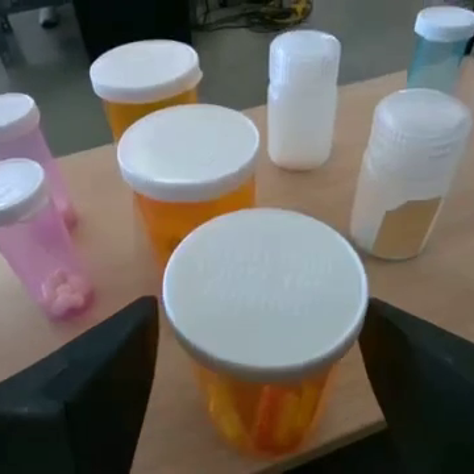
Q: Reading the scene right to left like a line of text, which comes first, the pale blue bottle near (x=447, y=24) or the pink bottle near (x=4, y=198)?
A: the pale blue bottle
Q: Considering only the pale blue bottle near (x=447, y=24) and the pink bottle near (x=4, y=198), is the pale blue bottle near (x=447, y=24) in the background or the foreground?
A: the background
Q: Sweeping across the picture rightward, which of the pink bottle near (x=4, y=198) or the pale blue bottle near (x=447, y=24) gets touched first?
A: the pink bottle
Q: If a depth cutoff kept only the closer of the white-capped bottle near (x=306, y=48) and the pink bottle near (x=4, y=198), would the white-capped bottle near (x=306, y=48) be kept?
A: no
Q: Moving your eyes upward from the bottom of the picture, which do you hit first: the pale blue bottle near (x=447, y=24) or the pink bottle near (x=4, y=198)?
A: the pink bottle
